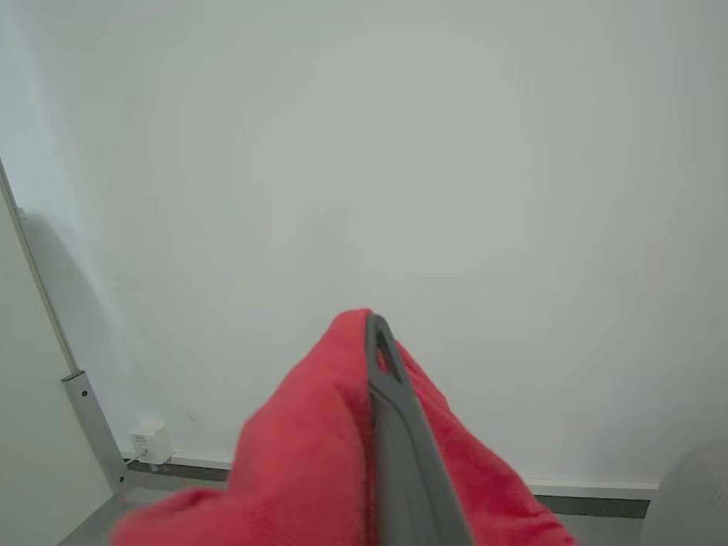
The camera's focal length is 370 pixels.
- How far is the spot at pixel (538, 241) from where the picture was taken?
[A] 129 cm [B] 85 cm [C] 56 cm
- C
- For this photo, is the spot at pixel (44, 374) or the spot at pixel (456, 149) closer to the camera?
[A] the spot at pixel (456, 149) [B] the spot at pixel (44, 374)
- A
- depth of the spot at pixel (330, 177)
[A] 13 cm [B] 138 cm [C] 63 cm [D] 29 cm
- C
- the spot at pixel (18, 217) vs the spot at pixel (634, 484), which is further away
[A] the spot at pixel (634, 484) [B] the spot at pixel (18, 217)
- B
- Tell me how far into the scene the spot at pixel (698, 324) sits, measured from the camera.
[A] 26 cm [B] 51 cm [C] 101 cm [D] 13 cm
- B
